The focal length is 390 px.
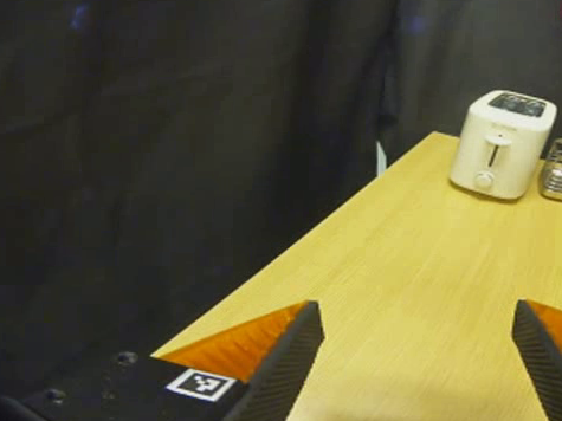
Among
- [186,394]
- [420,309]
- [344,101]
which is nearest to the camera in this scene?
[186,394]

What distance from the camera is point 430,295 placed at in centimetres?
34.4

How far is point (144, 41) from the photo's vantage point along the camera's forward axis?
0.39 metres

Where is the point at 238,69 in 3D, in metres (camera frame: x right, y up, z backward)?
(-0.070, 0.212, -0.487)

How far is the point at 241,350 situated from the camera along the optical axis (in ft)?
0.38

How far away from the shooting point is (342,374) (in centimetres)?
28.0

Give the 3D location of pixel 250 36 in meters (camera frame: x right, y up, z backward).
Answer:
(-0.059, 0.262, -0.470)

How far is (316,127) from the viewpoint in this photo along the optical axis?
659mm

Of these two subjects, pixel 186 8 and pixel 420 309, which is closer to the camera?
pixel 420 309

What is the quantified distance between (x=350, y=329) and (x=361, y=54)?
54.6 cm

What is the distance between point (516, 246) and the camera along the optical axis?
392 mm

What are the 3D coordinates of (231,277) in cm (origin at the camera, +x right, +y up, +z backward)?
(-9.5, -13.5, -67.2)

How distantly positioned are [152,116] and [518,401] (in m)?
0.51

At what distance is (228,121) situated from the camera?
1.716 ft

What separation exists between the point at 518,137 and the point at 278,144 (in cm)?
36.8

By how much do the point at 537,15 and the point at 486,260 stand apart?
0.50m

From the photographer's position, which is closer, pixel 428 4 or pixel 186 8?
pixel 186 8

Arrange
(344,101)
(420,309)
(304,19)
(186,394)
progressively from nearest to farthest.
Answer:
(186,394), (420,309), (304,19), (344,101)

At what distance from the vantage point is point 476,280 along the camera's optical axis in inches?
13.89

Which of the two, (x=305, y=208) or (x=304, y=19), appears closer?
(x=304, y=19)

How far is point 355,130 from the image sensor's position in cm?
73.7

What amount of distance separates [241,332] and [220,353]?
0.02 meters

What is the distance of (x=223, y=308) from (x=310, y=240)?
0.448 feet
